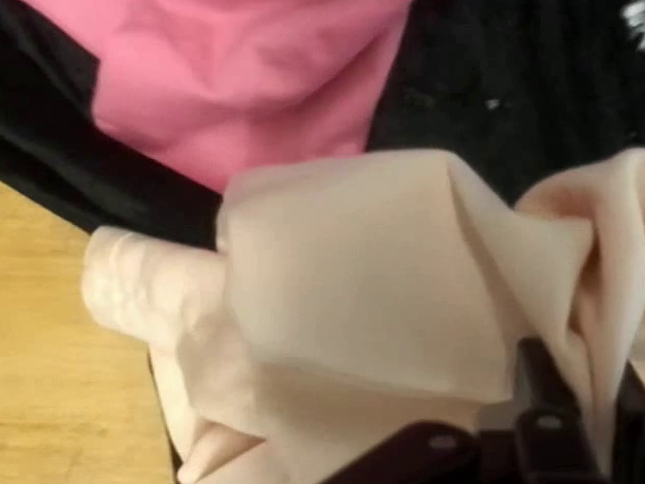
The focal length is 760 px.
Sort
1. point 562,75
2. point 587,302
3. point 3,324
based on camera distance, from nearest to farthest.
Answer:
point 587,302 < point 562,75 < point 3,324

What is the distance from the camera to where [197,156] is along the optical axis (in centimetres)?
29.0

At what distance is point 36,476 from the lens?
361 mm

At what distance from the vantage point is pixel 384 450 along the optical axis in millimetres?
116

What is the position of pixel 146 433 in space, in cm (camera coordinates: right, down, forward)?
(-7.9, 8.7, 35.3)

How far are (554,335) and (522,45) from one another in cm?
17.4

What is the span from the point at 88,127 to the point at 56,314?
85mm

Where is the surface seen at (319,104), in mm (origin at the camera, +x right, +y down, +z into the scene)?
(0, -49, 277)

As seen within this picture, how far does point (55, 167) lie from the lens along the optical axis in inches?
11.82

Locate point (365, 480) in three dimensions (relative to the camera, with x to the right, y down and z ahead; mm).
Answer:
(6, 35, 108)

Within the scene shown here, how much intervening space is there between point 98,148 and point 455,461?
0.733 ft

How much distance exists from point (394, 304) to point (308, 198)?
32mm

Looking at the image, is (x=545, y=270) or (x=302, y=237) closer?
(x=545, y=270)

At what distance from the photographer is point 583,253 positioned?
0.15m

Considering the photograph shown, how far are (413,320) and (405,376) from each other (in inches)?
0.52

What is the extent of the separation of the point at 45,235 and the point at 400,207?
198mm

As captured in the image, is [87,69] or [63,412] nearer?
[87,69]

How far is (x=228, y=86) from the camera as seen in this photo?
0.26 metres

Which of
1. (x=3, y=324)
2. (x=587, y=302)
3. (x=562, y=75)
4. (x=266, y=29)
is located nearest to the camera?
(x=587, y=302)

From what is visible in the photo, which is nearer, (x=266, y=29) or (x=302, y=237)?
(x=302, y=237)

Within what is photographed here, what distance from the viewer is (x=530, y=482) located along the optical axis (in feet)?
0.32

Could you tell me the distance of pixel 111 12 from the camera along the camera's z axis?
11.09 inches

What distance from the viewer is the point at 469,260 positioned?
0.17 meters
